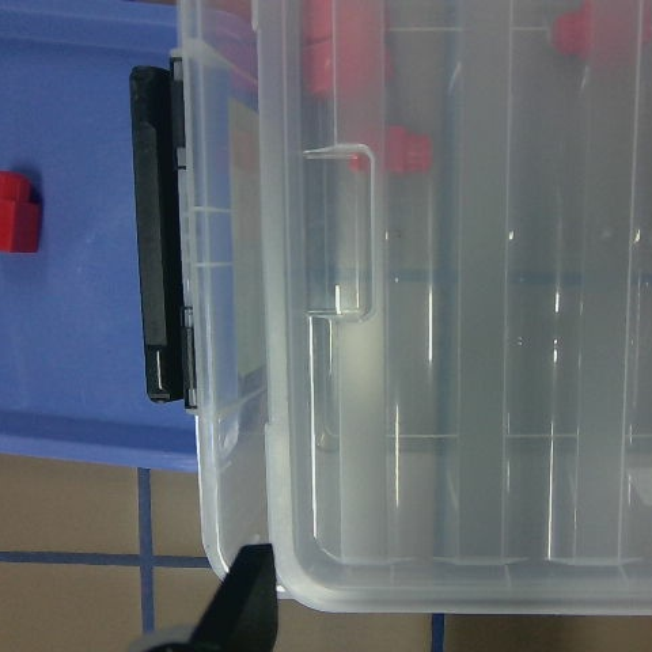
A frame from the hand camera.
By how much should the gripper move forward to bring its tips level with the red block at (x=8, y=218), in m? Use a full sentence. Moving straight along its axis, the tool tip reaches the level of the red block at (x=8, y=218) after 0.299 meters.
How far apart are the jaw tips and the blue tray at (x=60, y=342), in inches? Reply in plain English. Straight-line range from the fingertips to the blue tray at (x=60, y=342): 17.3 inches.
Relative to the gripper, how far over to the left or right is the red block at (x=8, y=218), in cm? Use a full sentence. In the left-right direction, the red block at (x=8, y=218) is displaced from the claw by 30.5 centimeters left.
